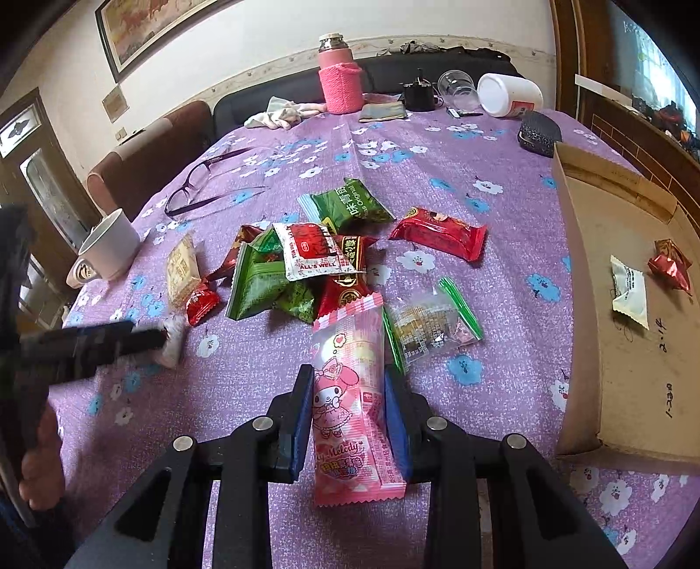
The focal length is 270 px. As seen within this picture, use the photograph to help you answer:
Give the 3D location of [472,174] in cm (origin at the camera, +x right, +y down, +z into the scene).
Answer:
(12.4, -12.5, 22.2)

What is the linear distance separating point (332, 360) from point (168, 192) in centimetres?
47.5

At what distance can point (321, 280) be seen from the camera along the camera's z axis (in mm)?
153

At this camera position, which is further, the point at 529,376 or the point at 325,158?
the point at 325,158

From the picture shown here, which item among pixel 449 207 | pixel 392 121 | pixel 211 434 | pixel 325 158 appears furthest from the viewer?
pixel 392 121

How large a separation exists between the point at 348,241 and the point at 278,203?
0.441 feet

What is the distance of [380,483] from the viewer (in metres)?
0.09

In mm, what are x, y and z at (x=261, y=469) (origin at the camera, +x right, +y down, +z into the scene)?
(-23, 47, 62)

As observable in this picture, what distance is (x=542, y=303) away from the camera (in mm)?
131

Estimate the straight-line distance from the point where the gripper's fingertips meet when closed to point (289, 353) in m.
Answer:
0.04

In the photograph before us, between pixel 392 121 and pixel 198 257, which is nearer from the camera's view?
pixel 198 257

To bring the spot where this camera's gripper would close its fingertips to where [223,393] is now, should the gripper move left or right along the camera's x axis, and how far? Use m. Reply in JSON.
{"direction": "left", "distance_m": 0.073}

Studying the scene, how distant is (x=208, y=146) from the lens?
1325mm

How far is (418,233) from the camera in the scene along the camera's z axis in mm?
174

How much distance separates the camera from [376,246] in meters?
0.19

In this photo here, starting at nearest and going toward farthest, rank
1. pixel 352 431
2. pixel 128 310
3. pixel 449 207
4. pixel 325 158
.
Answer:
pixel 352 431 < pixel 449 207 < pixel 128 310 < pixel 325 158

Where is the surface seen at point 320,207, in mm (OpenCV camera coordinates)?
(-18, -69, 188)

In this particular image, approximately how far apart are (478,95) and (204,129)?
1642 mm

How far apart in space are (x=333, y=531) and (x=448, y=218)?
193 mm

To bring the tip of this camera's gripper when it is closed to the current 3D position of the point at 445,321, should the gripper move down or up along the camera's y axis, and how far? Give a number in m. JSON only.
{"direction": "up", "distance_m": 0.026}

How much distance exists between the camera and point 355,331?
0.12 m

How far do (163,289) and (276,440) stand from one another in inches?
8.45

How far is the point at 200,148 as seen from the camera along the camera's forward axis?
50.66 inches

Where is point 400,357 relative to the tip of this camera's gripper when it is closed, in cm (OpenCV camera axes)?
(2.6, -0.9, -0.2)

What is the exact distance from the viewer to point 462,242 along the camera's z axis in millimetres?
157

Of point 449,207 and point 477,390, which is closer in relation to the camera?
point 477,390

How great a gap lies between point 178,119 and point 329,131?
4.794 ft
